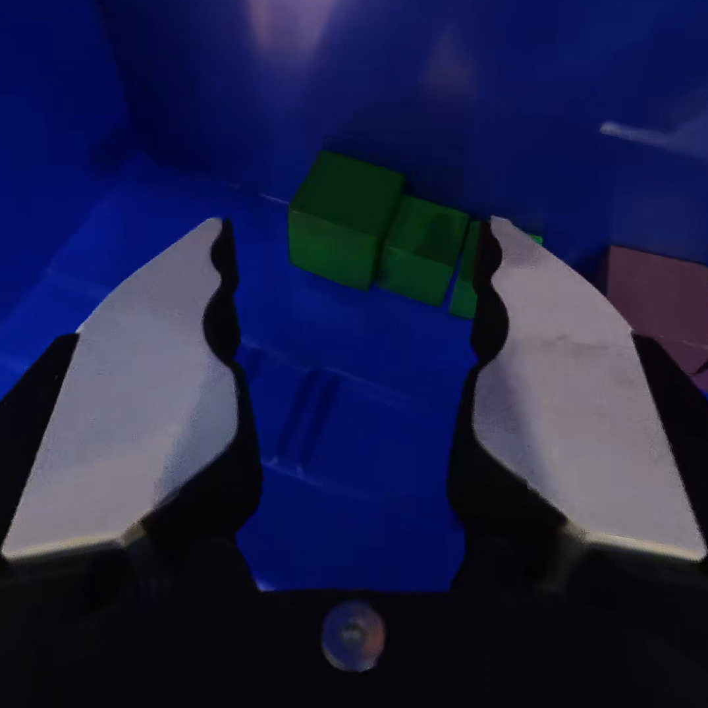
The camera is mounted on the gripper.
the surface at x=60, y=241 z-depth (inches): 6
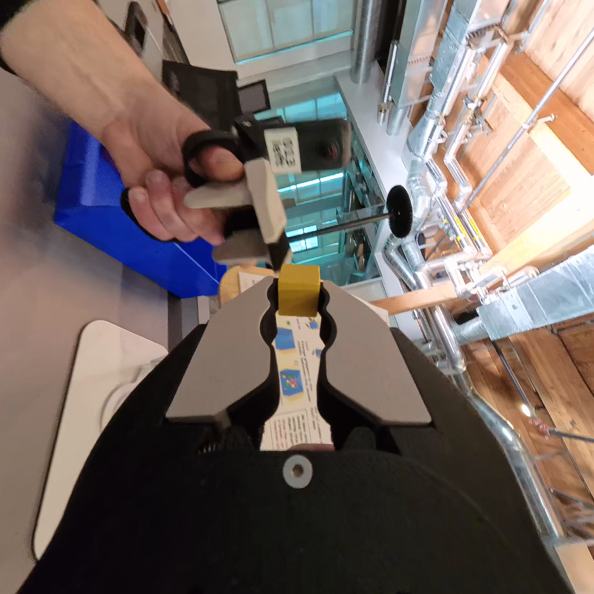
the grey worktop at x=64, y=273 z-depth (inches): 11
